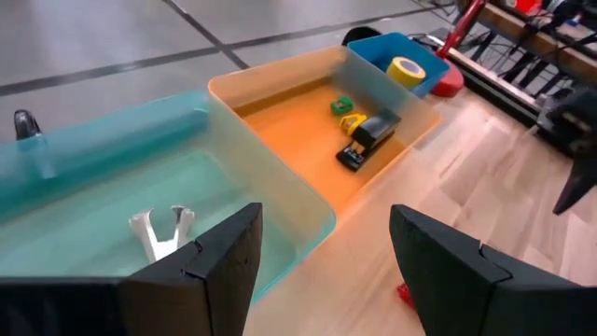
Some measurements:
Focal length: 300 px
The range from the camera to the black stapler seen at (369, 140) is 14.3in.
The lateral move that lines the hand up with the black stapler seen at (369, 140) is 2.8in right.
